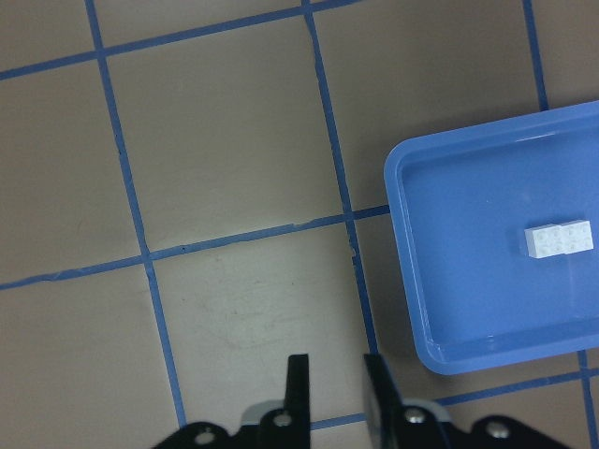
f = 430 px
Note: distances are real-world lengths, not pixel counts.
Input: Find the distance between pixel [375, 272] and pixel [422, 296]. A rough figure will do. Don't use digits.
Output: Two inches.
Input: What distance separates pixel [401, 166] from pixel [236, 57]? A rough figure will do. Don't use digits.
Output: Nine inches.
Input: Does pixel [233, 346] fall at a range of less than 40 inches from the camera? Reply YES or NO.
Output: YES.
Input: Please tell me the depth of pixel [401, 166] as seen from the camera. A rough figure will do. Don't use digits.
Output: Nineteen inches.
